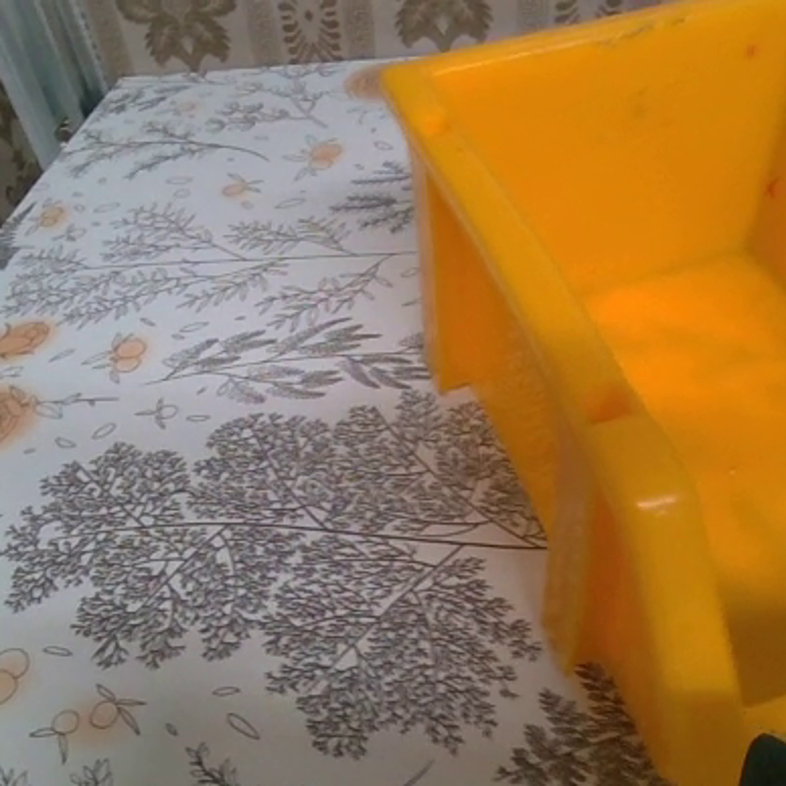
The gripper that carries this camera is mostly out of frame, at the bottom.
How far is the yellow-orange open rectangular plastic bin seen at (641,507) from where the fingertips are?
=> 50 mm
